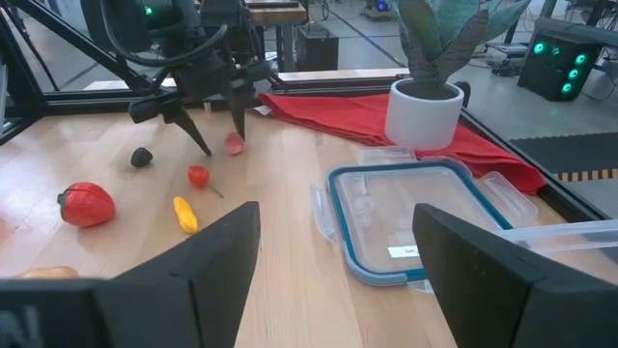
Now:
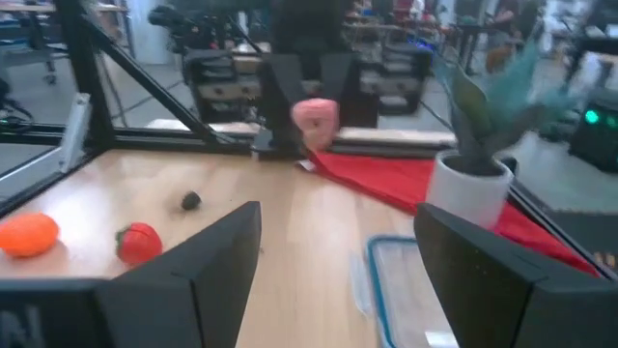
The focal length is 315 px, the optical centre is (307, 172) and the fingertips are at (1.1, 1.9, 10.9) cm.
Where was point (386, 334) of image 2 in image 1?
[351, 255]
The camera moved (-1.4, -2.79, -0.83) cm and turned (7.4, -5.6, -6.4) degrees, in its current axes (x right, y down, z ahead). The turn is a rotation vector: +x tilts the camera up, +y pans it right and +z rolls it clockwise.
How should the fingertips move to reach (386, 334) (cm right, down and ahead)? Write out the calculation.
Match in image 1: (351, 255)
Lens distortion: small, but there's too little parallax to triangulate reliably
Depth by eye ≈ 27.2 cm
Right of the camera ≈ 6.9 cm
Down from the camera ≈ 14.2 cm
From the fingertips = (right, down, depth) − fingertips = (6.9, 14.2, 27.2) − (1.1, 1.9, 10.9) = (5.8, 12.3, 16.3) cm
Between the fingers? no
